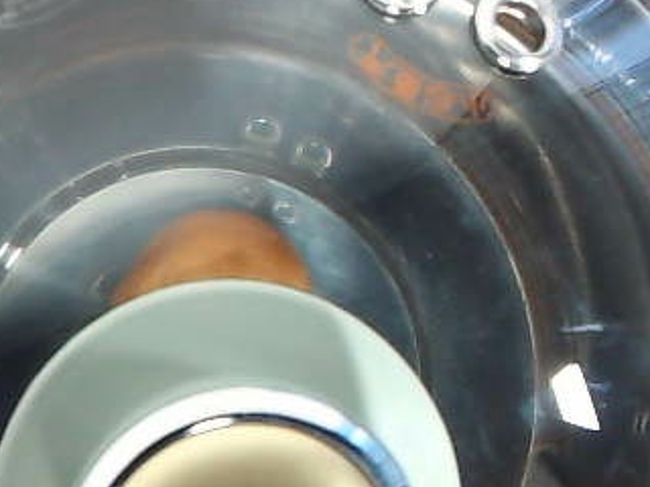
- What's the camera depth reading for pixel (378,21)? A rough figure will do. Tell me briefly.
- In this image, the depth of pixel (378,21) is roughly 189 millimeters.
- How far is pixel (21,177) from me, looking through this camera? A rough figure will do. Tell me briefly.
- Pixel (21,177) lies at roughly 240 millimeters from the camera.
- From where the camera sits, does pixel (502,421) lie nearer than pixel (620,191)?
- no
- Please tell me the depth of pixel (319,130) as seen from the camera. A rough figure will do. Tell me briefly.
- Pixel (319,130) is at a depth of 254 millimeters.
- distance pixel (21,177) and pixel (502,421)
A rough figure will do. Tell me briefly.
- A straight line from pixel (21,177) to pixel (502,421) would be 152 millimeters long.
